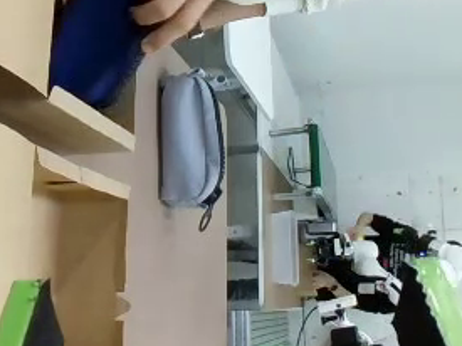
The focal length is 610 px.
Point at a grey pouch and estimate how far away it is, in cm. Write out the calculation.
Pixel: (194, 136)
Endpoints: (192, 71), (192, 207)
Apparent size = 207 - 71 = 136 px
Real size ~ 22.1 cm
Depth = focal length * real size / apparent size = 610 * 22.1 / 136 = 99.1 cm
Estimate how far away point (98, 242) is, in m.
0.600
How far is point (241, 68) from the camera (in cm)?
164.0
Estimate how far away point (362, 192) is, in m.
3.793
